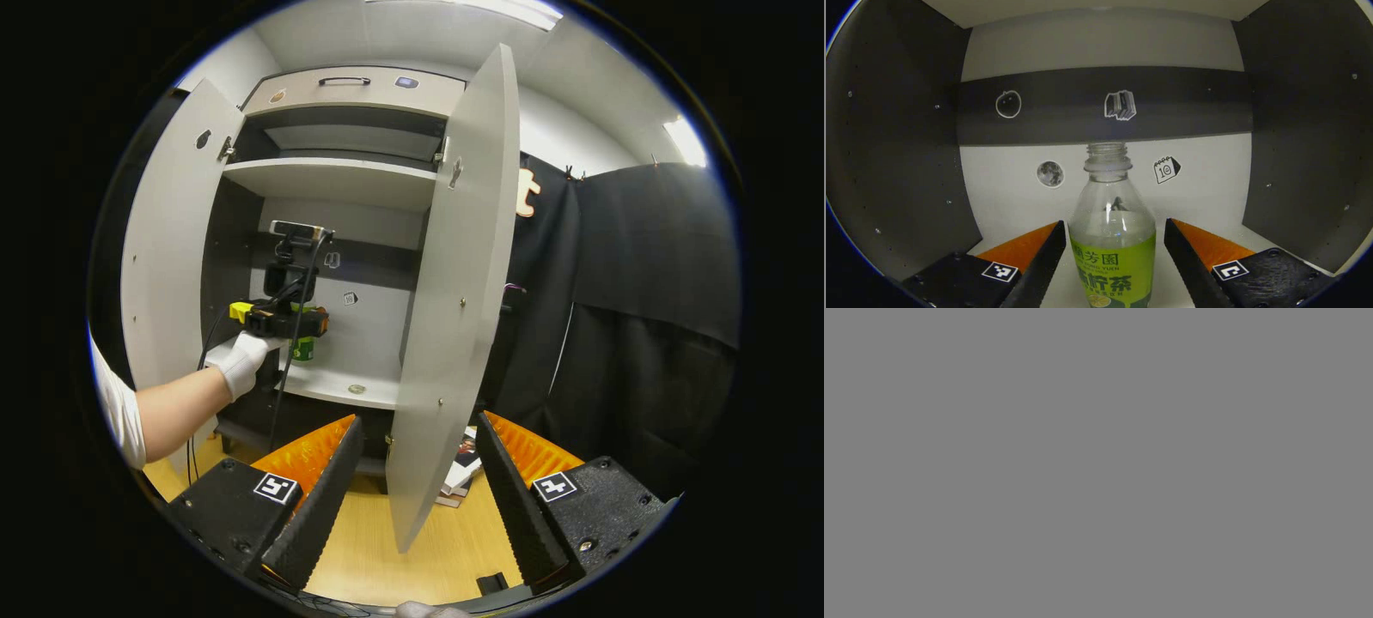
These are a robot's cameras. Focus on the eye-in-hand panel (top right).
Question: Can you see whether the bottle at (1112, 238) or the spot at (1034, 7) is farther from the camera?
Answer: spot at (1034, 7)

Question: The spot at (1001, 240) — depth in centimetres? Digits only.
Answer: 25.2

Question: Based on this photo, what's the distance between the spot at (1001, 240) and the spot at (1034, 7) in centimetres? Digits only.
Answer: 37.5

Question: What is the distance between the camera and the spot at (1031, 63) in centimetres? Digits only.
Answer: 21.7

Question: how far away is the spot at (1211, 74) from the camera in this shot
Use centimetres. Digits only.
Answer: 22.1

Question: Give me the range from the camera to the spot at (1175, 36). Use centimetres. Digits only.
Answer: 21.4

